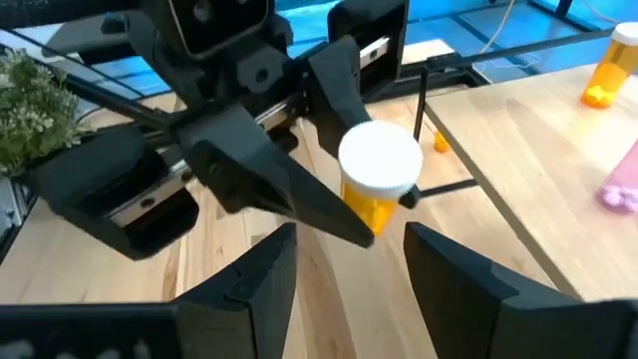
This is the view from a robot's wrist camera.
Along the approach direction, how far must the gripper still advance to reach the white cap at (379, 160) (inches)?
0.4
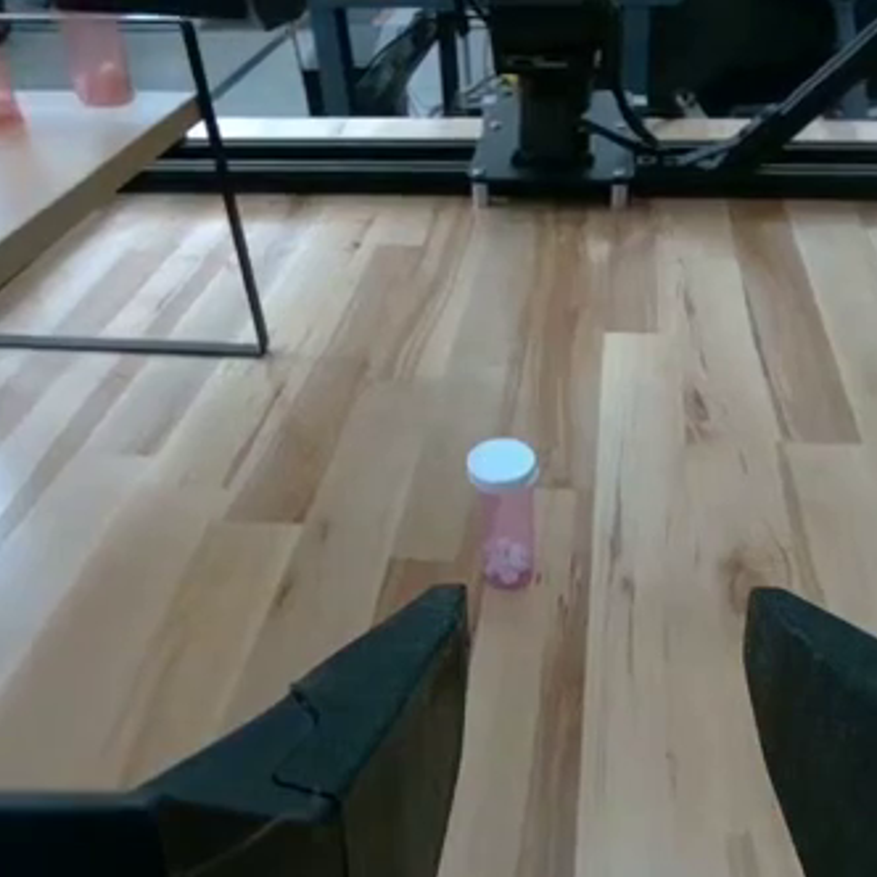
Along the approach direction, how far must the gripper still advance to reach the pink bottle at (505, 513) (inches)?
8.4
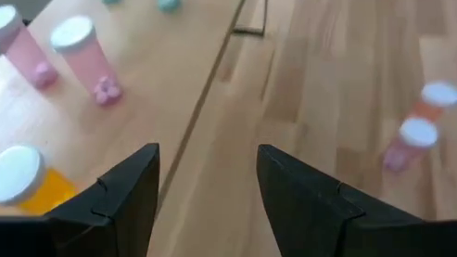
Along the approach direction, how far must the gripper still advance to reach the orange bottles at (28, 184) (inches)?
0.2
